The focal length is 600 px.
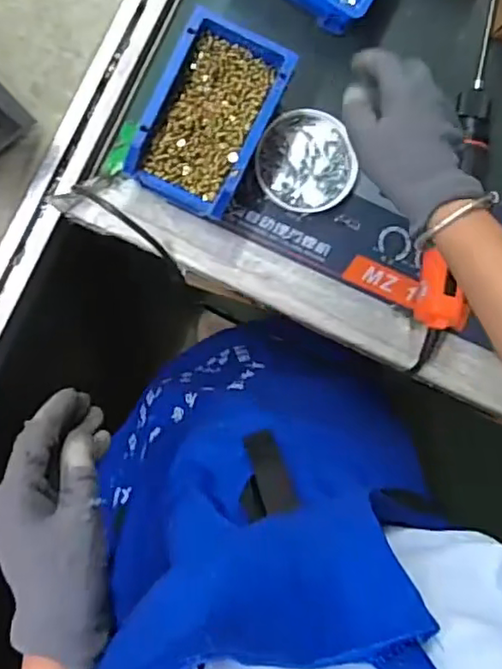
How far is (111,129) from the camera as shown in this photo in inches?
21.92

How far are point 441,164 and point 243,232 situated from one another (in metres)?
0.21

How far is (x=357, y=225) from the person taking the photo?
1.950 feet

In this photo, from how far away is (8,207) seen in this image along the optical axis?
56.8cm

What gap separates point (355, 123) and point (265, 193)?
0.15 metres

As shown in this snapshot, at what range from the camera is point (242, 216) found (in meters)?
0.58

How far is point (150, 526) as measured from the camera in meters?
0.51

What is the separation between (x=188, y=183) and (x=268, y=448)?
236mm

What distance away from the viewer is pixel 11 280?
1.913 ft

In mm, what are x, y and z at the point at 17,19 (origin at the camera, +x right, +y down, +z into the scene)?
(-235, -316, 542)

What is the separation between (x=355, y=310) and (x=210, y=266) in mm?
149

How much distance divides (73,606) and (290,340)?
18.21 inches

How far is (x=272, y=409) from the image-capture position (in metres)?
0.61

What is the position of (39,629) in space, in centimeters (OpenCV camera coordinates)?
(-12.5, 16.7, 38.1)

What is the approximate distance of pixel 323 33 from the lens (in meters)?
0.57

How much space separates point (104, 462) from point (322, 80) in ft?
1.82

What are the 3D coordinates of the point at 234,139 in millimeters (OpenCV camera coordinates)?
(-15, -175, 516)

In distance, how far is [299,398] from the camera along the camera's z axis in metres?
0.65
